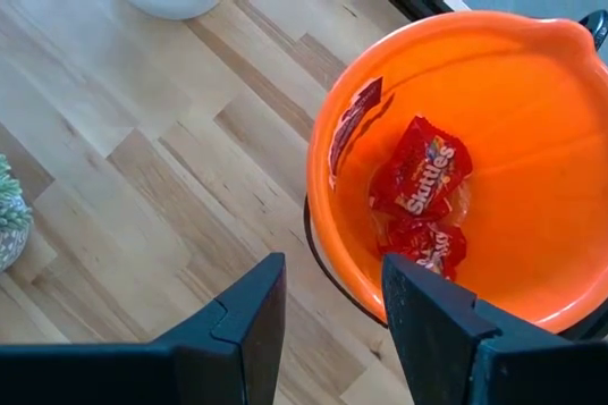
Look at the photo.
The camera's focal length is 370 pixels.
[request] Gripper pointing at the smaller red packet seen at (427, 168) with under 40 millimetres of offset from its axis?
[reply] no
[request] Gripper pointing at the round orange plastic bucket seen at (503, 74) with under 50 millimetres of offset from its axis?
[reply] no
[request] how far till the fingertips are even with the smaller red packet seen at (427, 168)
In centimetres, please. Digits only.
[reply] 18.2
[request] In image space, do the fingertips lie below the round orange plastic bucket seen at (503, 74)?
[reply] yes
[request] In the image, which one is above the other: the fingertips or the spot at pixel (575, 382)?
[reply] the fingertips
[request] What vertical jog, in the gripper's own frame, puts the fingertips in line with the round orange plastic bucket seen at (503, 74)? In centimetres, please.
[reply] up: 5.2
